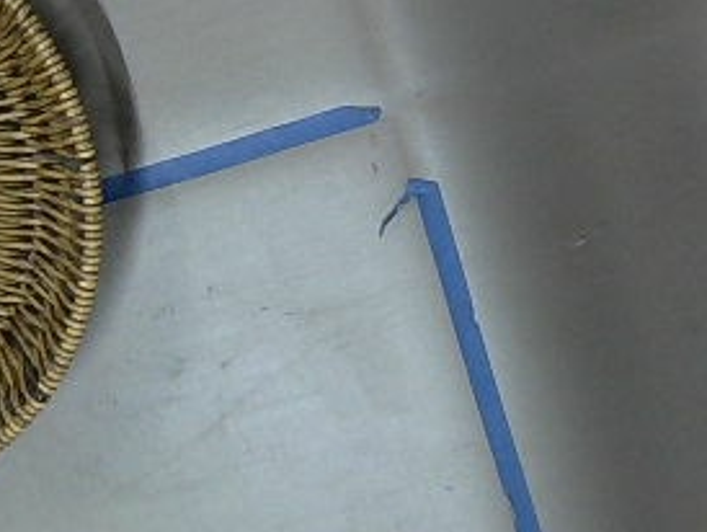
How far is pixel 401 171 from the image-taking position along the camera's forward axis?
0.47 m

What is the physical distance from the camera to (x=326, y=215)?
480 millimetres

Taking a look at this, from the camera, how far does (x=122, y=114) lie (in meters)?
0.47

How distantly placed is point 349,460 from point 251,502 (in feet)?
0.15

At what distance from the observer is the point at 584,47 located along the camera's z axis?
45.4 cm

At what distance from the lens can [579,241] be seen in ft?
1.56

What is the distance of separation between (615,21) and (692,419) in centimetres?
16.4

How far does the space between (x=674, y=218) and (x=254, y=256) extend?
167 millimetres

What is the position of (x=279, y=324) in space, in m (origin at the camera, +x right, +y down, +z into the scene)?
(-0.030, 0.023, 0.493)

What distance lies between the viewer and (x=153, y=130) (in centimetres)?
47.6

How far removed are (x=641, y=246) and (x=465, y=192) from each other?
2.84 inches

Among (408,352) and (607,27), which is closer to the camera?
(607,27)

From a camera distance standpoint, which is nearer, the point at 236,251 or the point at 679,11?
the point at 679,11

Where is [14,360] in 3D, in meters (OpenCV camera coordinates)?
(-0.135, 0.037, 0.483)

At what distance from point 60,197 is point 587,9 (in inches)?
8.43

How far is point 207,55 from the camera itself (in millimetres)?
466

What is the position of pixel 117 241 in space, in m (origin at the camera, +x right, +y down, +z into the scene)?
(-0.095, -0.010, 0.489)

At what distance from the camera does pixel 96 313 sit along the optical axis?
498 mm

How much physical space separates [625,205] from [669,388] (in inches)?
3.07

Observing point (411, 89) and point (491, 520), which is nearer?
point (411, 89)

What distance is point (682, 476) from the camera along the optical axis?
0.50 m
